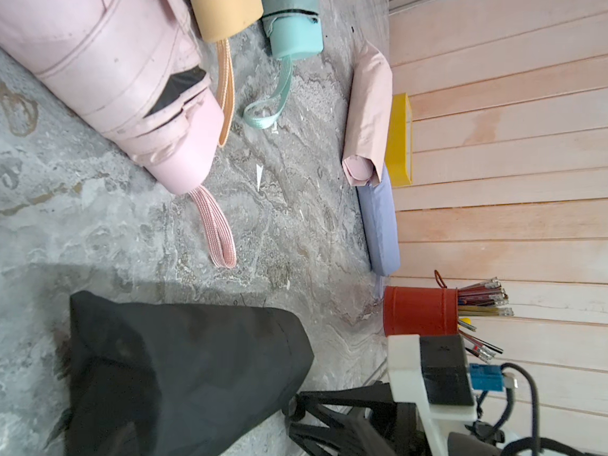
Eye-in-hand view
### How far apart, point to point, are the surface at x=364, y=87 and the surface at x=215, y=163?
12.6 in

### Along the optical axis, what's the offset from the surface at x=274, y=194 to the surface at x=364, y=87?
7.7 in

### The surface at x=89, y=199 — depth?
5.2 in

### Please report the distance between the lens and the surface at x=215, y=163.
8.3 in

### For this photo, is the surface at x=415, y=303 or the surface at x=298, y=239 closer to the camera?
The surface at x=298, y=239

